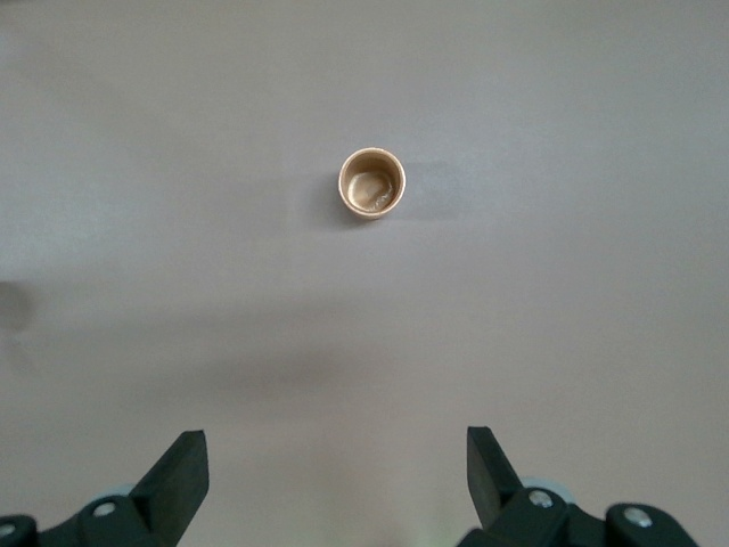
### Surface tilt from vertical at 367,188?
83 degrees

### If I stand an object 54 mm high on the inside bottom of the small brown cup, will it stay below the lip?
yes

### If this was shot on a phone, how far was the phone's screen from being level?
5 degrees

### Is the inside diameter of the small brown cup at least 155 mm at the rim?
no

